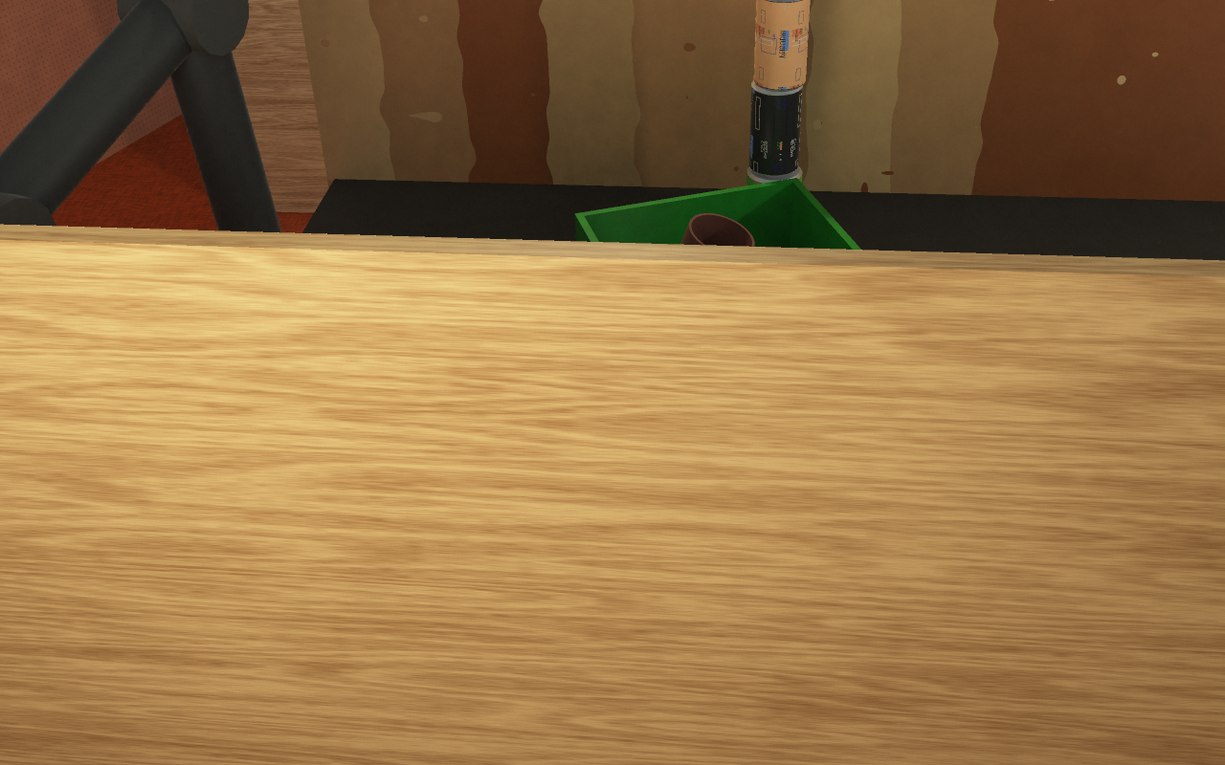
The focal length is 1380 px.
The can @ 774,131 closer than 1.1 metres to the lens? Return a boolean. -> False
Depth check: is the surface at 222,62 in front of the surface at 767,644 from the camera's point of view? Return a boolean. -> False
More than 1 metre between the camera and the surface at 549,204? Return a boolean. -> True
Find the depth of the surface at 712,207. Use m. -> 1.78 metres.
checking depth order, the surface at 447,407 or the surface at 822,209 nearer the camera? -> The surface at 447,407.
